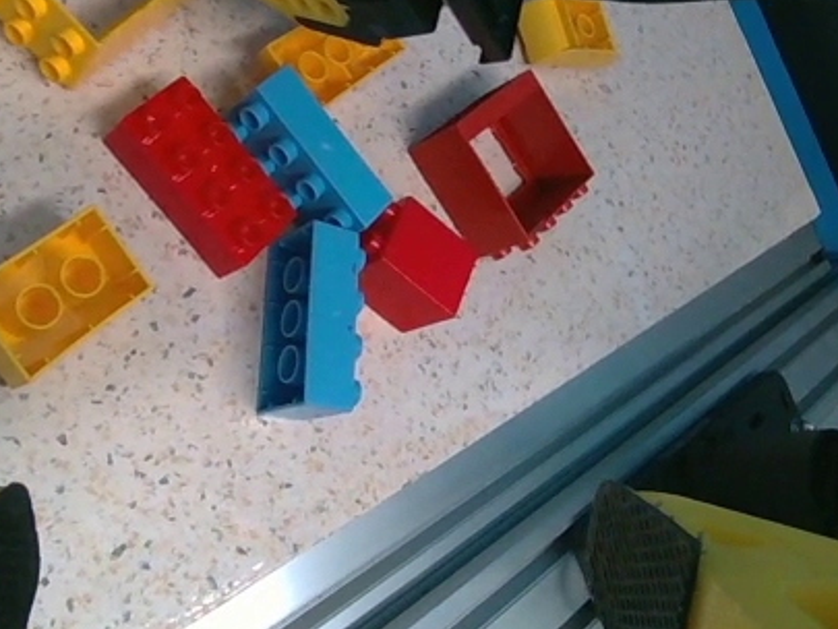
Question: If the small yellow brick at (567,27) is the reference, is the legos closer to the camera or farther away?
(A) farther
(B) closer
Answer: B

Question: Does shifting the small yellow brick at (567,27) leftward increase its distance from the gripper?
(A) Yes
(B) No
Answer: B

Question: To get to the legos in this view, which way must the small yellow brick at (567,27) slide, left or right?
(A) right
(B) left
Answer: B

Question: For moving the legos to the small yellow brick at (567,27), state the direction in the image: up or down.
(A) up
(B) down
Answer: A

